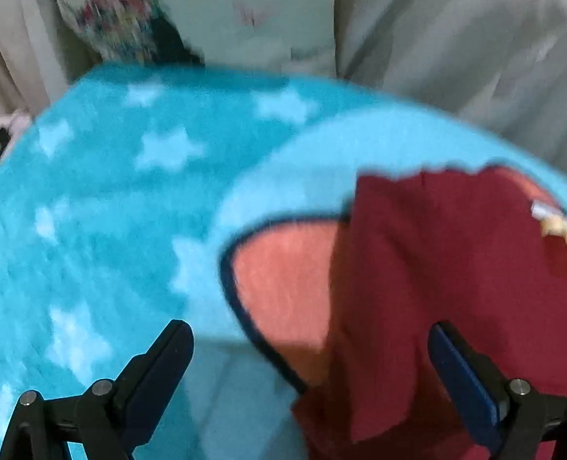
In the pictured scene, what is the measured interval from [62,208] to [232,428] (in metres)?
0.224

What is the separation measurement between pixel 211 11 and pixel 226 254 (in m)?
0.200

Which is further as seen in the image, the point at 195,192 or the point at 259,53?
the point at 259,53

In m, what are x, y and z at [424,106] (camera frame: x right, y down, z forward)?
(0.166, -0.151, 0.312)

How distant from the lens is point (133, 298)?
186mm

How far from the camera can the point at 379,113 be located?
27.5 centimetres

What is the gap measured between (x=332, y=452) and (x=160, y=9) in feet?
1.133

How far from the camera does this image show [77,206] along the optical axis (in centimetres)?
21.7

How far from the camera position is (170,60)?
0.265m

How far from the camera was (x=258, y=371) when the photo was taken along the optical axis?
16.6 cm

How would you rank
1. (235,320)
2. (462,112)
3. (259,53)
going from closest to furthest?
(235,320)
(259,53)
(462,112)

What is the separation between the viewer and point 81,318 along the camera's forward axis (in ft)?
0.573

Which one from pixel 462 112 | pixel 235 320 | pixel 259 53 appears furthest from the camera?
pixel 462 112

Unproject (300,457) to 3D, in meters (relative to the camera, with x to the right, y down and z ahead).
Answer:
(0.007, 0.132, 0.139)

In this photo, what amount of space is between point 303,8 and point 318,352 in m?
0.268

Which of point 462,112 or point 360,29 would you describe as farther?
point 462,112

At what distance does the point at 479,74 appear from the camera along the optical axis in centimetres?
24.4

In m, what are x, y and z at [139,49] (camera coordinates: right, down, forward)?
(-0.157, -0.190, 0.251)

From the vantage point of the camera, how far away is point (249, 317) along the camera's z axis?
182 mm

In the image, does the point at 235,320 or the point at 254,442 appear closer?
the point at 254,442

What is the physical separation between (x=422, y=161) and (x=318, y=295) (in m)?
0.157

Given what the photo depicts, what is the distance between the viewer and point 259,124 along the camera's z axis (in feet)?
0.863

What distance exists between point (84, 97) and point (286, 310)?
357 mm
